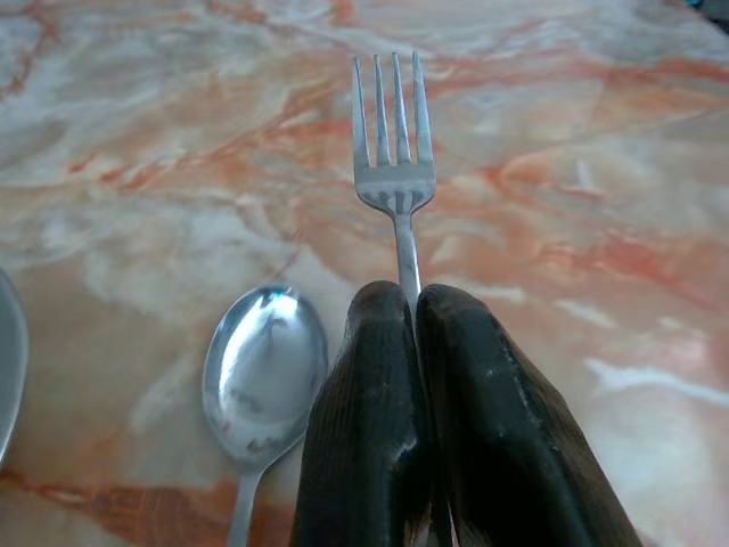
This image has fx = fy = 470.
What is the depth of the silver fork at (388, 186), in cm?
13.7
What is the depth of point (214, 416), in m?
0.148
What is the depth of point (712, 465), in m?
0.143
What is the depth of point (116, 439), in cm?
14.6
